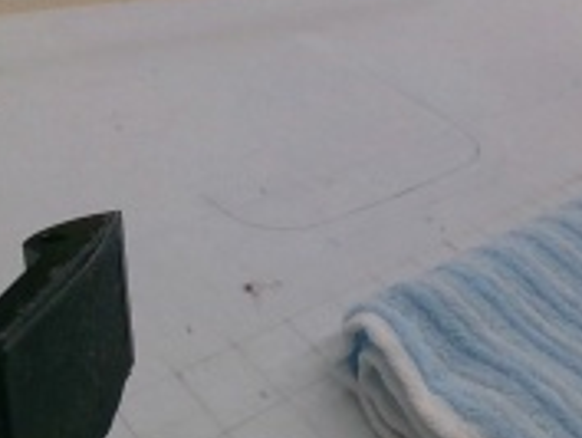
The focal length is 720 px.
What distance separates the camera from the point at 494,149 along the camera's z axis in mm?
336

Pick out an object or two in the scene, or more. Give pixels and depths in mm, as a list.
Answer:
- towel (567, 317): 239 mm

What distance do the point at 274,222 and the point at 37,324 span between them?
0.190 m

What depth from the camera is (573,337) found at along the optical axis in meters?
0.231

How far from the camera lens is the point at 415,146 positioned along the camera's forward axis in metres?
0.328

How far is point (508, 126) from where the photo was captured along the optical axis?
359 millimetres

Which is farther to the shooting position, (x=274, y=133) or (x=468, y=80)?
(x=468, y=80)

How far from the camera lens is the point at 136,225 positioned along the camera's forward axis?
252 millimetres

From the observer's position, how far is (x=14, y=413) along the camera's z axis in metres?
0.069

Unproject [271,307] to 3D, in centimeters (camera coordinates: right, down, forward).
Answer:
(-0.6, 2.8, 22.6)

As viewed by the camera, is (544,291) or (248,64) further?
(248,64)

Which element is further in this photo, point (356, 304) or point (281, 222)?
point (281, 222)

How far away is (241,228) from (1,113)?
122 millimetres

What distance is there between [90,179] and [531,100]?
247 millimetres

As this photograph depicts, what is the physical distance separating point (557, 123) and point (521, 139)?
0.038m

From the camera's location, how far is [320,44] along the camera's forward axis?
1.362 ft

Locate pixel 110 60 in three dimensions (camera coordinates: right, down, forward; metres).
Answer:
(-0.090, -0.079, 0.359)

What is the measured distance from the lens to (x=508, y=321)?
232mm
